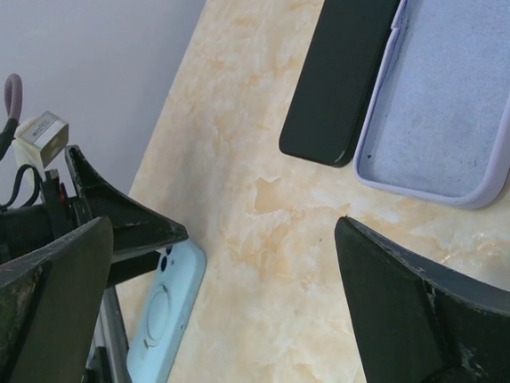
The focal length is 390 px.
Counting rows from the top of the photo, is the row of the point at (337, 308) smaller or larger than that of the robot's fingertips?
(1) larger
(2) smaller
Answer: 1
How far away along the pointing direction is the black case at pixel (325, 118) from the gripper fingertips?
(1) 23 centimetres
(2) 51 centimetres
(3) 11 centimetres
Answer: 3
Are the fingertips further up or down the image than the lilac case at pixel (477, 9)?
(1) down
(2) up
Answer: 1
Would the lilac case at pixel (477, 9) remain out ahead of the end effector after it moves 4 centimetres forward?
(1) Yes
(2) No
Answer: 1
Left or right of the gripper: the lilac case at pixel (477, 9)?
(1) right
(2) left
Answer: 1
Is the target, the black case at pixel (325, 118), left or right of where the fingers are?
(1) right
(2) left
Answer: 1
